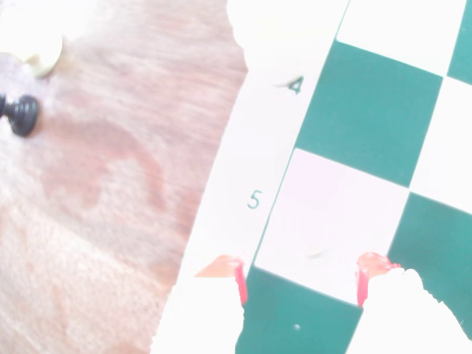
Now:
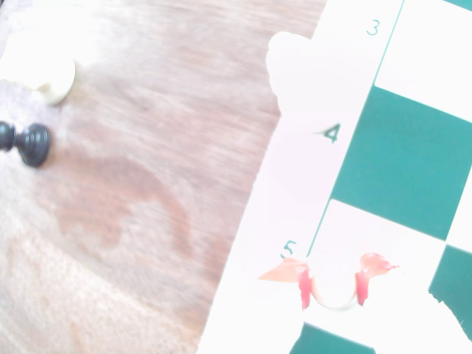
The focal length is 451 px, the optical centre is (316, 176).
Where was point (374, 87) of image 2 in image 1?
[335, 41]
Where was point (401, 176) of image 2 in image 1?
[363, 125]
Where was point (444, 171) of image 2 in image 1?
[406, 119]
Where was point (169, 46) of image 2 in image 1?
[147, 16]
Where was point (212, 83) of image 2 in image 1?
[185, 47]
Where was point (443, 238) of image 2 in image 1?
[407, 185]
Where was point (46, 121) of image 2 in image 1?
[35, 92]
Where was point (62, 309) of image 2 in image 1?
[45, 271]
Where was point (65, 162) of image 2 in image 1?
[50, 129]
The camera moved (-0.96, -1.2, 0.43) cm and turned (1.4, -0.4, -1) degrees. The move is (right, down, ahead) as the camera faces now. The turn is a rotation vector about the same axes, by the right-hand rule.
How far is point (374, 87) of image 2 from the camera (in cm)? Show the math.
Same point in image 1: (335, 41)
Lens distortion: too large to triangulate
Estimated depth: about 13.4 cm
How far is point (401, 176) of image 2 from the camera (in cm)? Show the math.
Same point in image 1: (363, 125)
Lens distortion: small
Without the rotation = (363, 125) rotated by (-1.4, 0.4, 1) degrees = (367, 137)
Shift in y = 137 - 176 = -39 px
Pixels from centre = 137 - 176 = -39 px
Depth = (focal length * move down - pixels from centre * move ahead) / shift = (451 * (-1.2) - (-39) * 0.43) / (-39) = (-541.2 - (-16.77)) / (-39) = -524.43 / (-39) = 13.4 cm
